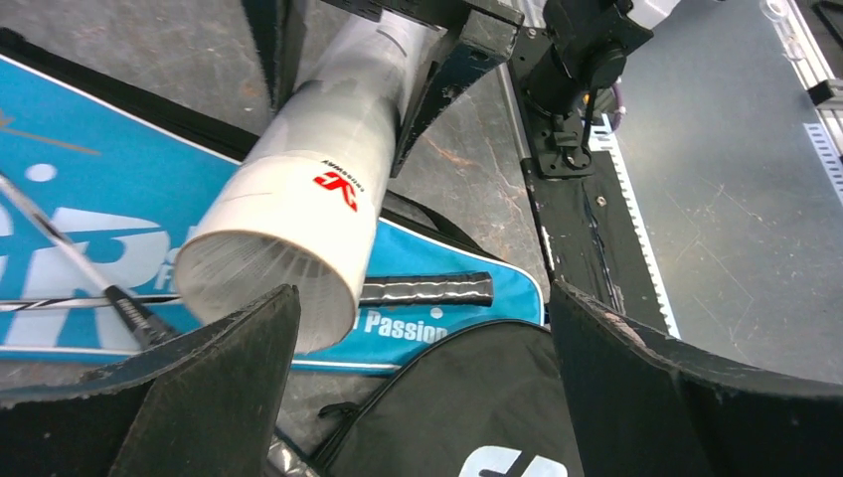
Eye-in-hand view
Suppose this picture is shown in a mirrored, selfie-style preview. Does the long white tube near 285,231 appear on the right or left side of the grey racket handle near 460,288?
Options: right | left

right

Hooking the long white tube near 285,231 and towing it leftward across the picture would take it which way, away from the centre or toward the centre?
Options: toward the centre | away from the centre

away from the centre

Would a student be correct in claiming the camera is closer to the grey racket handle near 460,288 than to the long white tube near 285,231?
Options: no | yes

no

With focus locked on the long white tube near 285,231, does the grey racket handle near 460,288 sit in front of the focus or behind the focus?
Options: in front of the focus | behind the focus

behind the focus

